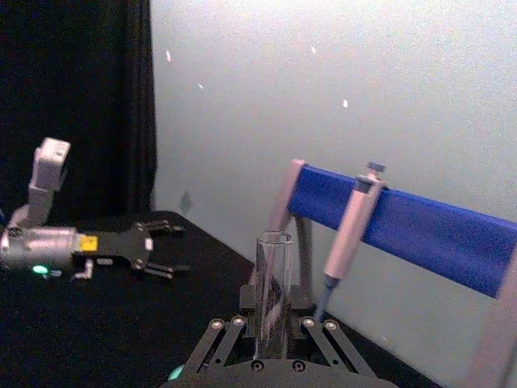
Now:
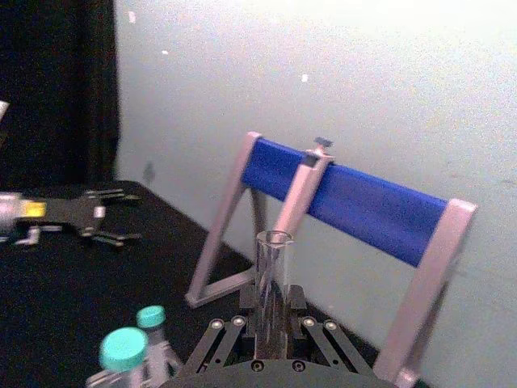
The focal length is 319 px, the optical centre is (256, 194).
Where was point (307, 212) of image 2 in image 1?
[362, 239]
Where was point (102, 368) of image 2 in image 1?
out of view
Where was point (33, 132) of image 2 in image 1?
[80, 168]
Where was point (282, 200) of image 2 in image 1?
[334, 227]
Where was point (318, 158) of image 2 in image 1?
[372, 184]
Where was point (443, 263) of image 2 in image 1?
out of view
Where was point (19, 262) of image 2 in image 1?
[74, 294]
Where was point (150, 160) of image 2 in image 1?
[187, 190]
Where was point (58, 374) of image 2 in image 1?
out of view
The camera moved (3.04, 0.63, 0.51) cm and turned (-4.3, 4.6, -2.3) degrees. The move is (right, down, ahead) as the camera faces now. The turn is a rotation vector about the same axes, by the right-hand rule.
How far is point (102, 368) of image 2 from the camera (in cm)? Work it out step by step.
Same point in image 1: out of view, so can't triangulate
Estimated depth ≈ 37.6 cm
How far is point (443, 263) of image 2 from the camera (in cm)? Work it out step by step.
Same point in image 1: out of view, so can't triangulate
Estimated depth ≈ 28.0 cm
